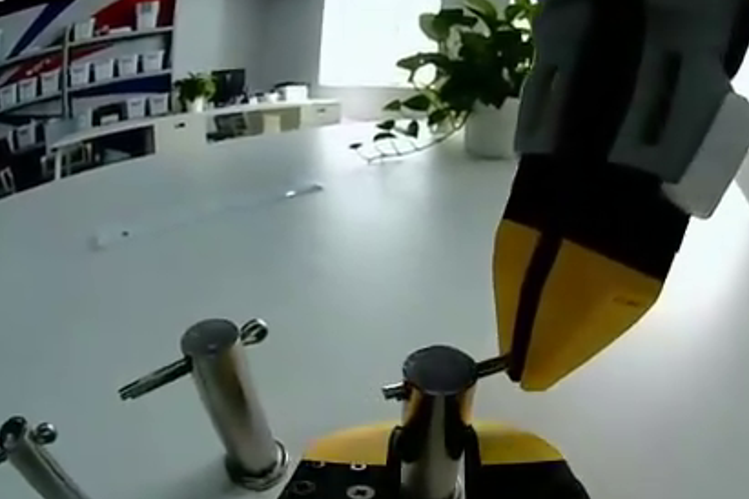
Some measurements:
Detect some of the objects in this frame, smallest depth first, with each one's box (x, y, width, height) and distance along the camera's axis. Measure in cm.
1. green potted plant: [173, 73, 42, 40]; 261.3 cm
2. white storage bin: [135, 0, 25, 31]; 326.4 cm
3. white storage bin: [142, 49, 24, 24]; 363.2 cm

